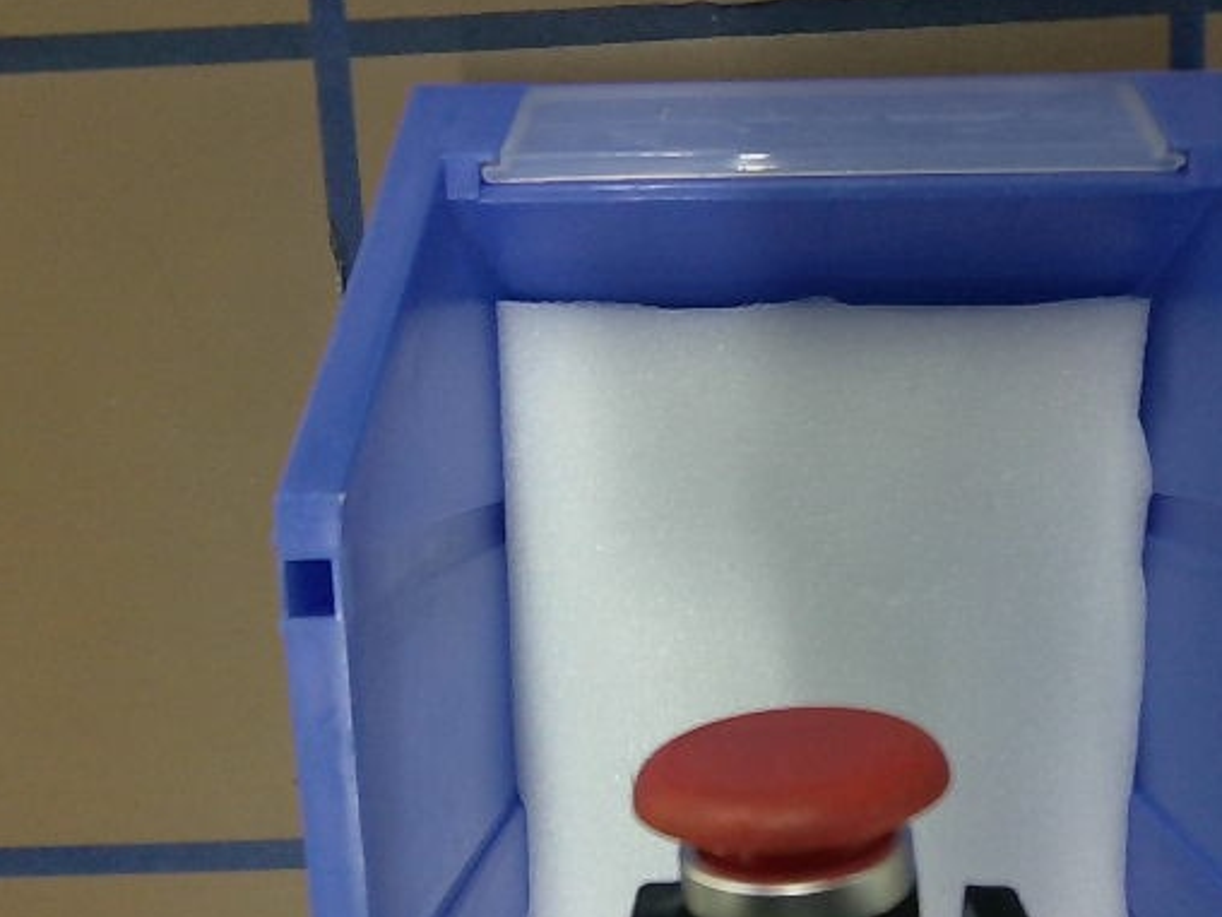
What's the camera depth reading for the red button? Answer in m. Number only.
=> 0.131
Length of the red button (longest side)? Answer in m. Number only.
=> 0.039
How far off is the red button @ [785, 790] from the white foam @ [790, 501]? Answer in m. Number only.
=> 0.173
